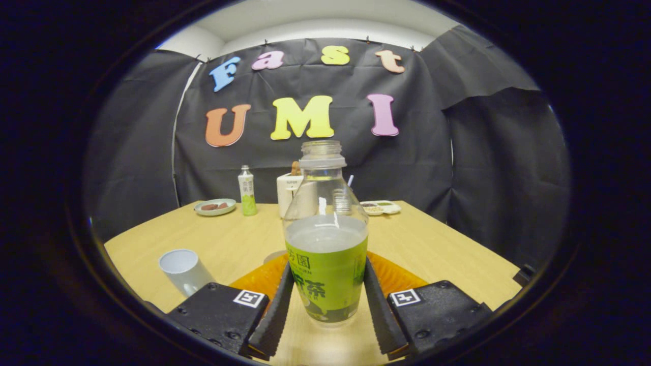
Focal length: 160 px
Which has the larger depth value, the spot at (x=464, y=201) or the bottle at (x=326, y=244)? The spot at (x=464, y=201)
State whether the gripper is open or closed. The gripper is closed around a bottle, with its fingers held apart by it.
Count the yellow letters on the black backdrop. Two yellow letters
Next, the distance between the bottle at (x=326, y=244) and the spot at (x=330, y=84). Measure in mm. 992 mm
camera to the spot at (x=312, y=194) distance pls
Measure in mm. 107 mm
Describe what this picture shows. A gripper holds a clear plastic bottle with a green label above a wooden table with a cup and other items, in front of black drapes decorated with colorful letters.
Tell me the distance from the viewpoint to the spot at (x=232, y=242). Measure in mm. 357 mm
